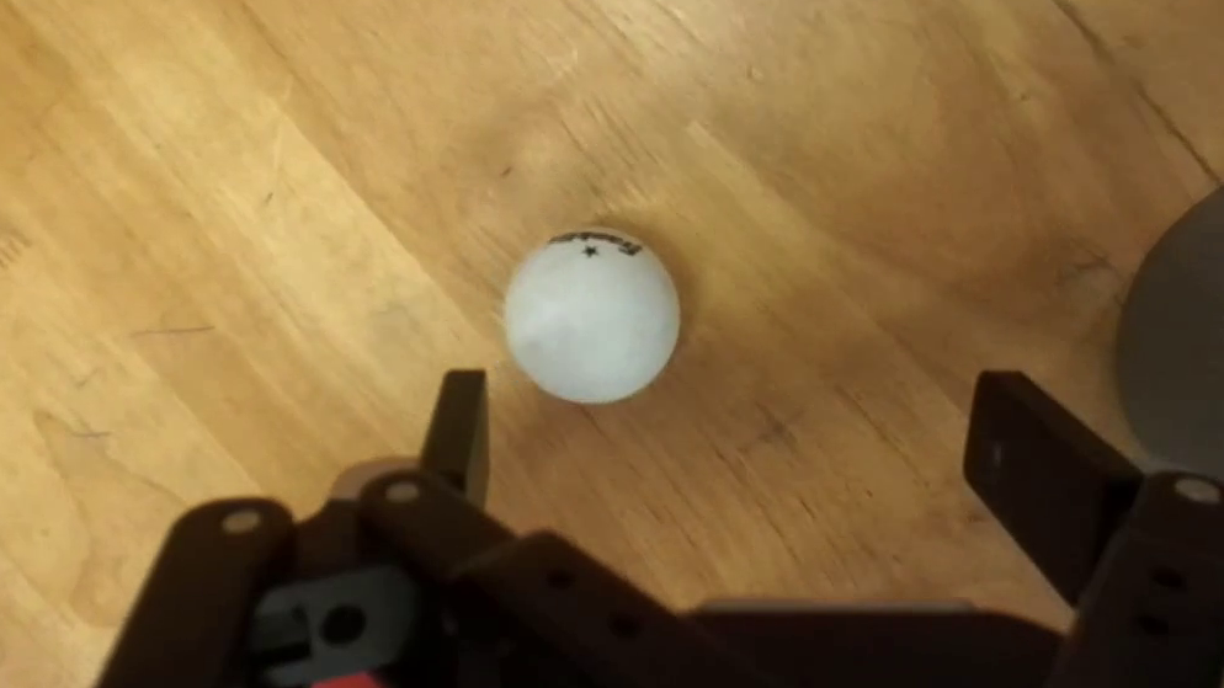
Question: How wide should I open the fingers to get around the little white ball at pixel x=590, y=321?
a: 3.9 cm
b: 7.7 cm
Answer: a

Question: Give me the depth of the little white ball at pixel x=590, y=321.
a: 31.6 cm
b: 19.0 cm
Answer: b

